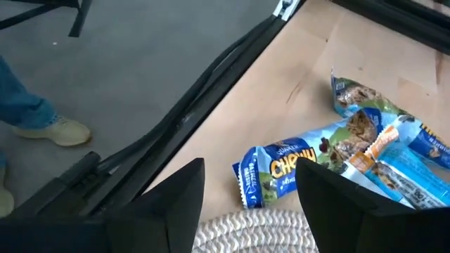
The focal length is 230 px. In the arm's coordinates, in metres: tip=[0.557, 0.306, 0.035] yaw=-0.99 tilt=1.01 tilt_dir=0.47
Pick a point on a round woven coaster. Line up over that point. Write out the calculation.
Round woven coaster: pixel (258, 230)
Going straight down, the gripper lands at: (237, 183)
Offset right in the picture ≈ 0.016 m
Offset up in the picture ≈ -0.020 m
Picture right, in the arm's axes = (cos(yaw), sin(yaw)) = (cos(-0.99), sin(-0.99)) = (0.549, -0.836)
Picture up, in the arm's axes = (-sin(yaw), cos(yaw)) = (0.836, 0.549)
Move = offset right × picture right + offset up × picture up = 0.016 × (0.549, -0.836) + (-0.020) × (0.836, 0.549) = (-0.008, -0.024) m
New position = tip + move = (0.557, 0.306) + (-0.008, -0.024) = (0.549, 0.282) m
Length of the move = √((-0.008)² + (-0.024)²) = 0.025 m
Lined up already (within 0.02 m)? 0.025 ≥ 0.02, so no
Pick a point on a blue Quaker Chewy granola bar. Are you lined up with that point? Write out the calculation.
Blue Quaker Chewy granola bar: pixel (355, 97)
Going straight down, the gripper lands at: (237, 183)
Offset right in the picture ≈ 0.097 m
Offset up in the picture ≈ 0.078 m
Picture right, in the arm's axes = (cos(yaw), sin(yaw)) = (cos(-0.99), sin(-0.99)) = (0.549, -0.836)
Picture up, in the arm's axes = (-sin(yaw), cos(yaw)) = (0.836, 0.549)
Move = offset right × picture right + offset up × picture up = 0.097 × (0.549, -0.836) + 0.078 × (0.836, 0.549) = (0.118, -0.038) m
New position = tip + move = (0.557, 0.306) + (0.118, -0.038) = (0.675, 0.268) m
Length of the move = √(0.118² + (-0.038)²) = 0.124 m
Lined up (within 0.02 m)? 0.124 ≥ 0.02, so no
